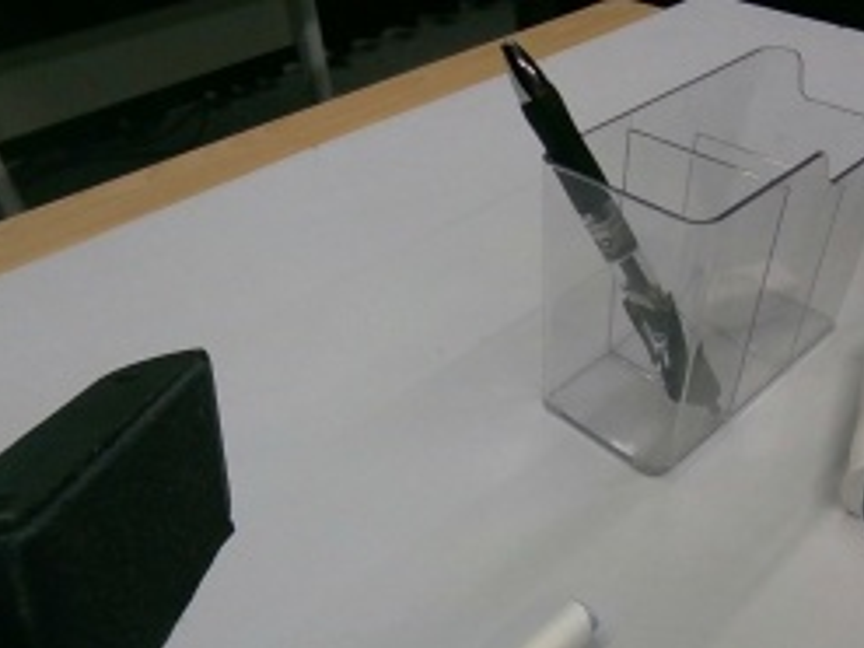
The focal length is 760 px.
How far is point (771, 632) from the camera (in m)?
0.224
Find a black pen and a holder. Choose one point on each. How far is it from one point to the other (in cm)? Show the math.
Black pen: at (648, 306), depth: about 22.6 cm
Holder: at (785, 190), depth: about 21.5 cm
Offset across the image: about 4.8 cm
Depth offset = 22.6 - 21.5 = 1.1 cm
Distance = sqrt(offset across the image^2 + depth offset^2) = sqrt(4.8^2 + 1.1^2) = 4.9 cm
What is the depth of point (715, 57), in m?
0.539
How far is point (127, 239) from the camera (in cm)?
39.6
